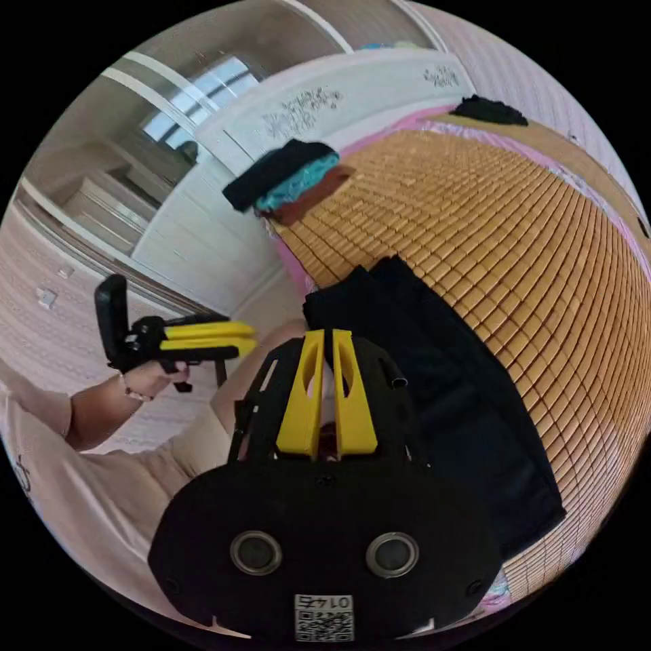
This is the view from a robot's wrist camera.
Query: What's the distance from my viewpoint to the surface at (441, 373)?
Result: Somewhere near 0.210 m.
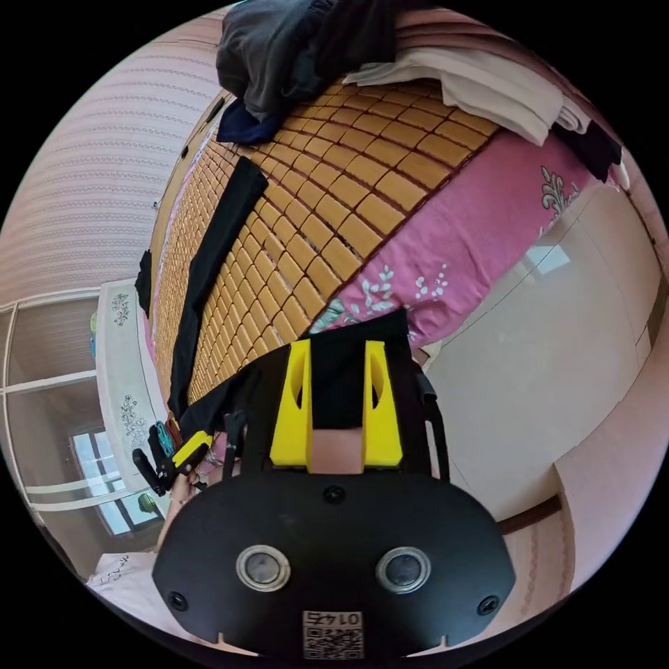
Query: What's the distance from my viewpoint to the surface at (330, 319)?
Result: Somewhere near 0.176 m.
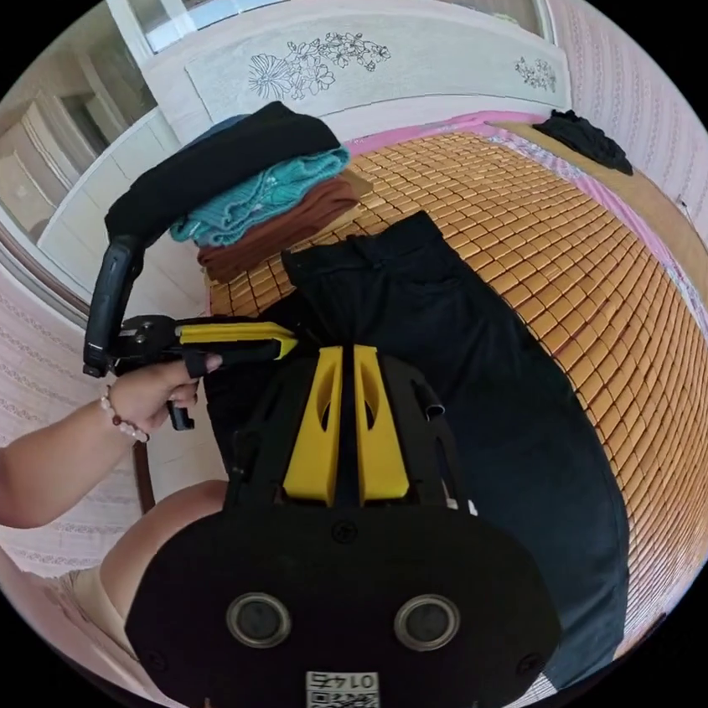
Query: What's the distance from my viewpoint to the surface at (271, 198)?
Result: Somewhere near 0.259 m.
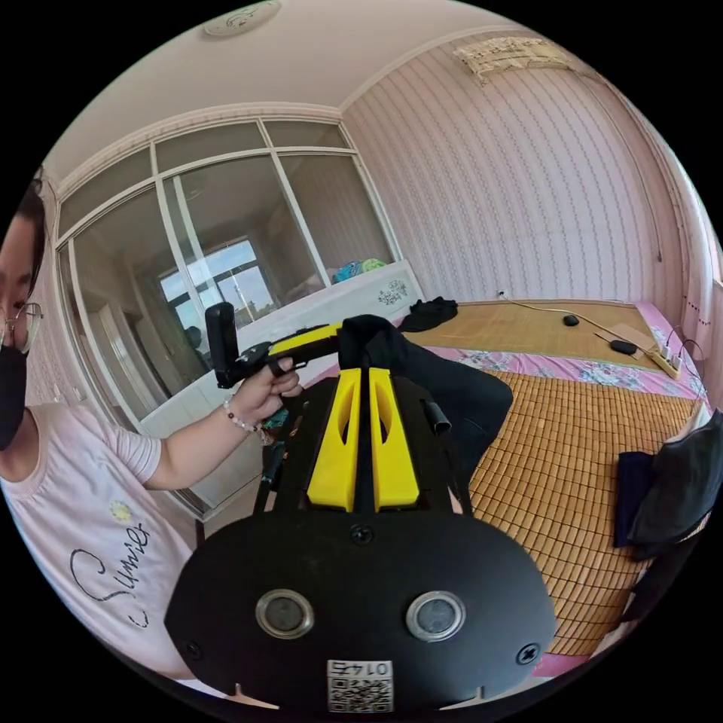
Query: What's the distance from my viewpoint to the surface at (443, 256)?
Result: Somewhere near 1.755 m.
